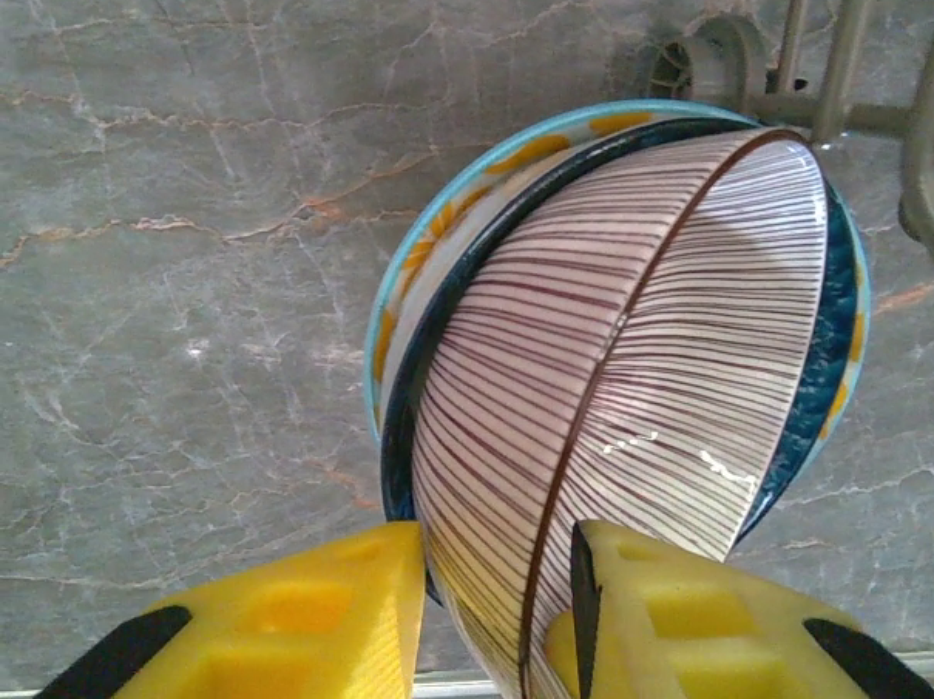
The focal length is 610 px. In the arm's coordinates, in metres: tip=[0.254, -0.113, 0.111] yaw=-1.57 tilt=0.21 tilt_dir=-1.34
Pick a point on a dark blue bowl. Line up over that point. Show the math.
Dark blue bowl: at (835, 314)
Where the gripper would land: (494, 554)
Offset right in the picture ≈ 0.093 m
Offset up in the picture ≈ 0.014 m
Picture right, in the arm's axes = (cos(yaw), sin(yaw)) = (cos(-1.57), sin(-1.57)) = (0.001, -1.000)
Picture up, in the arm's axes = (-sin(yaw), cos(yaw)) = (1.000, 0.001)
Move = offset right × picture right + offset up × picture up = 0.093 × (0.001, -1.000) + 0.014 × (1.000, 0.001) = (0.014, -0.093) m
Goal = tip + move = (0.254, -0.113) + (0.014, -0.093) = (0.268, -0.206) m
Length of the move = √(0.014² + (-0.093)²) = 0.094 m
Lined up before moving (within 0.02 m)? 0.094 ≥ 0.02, so no
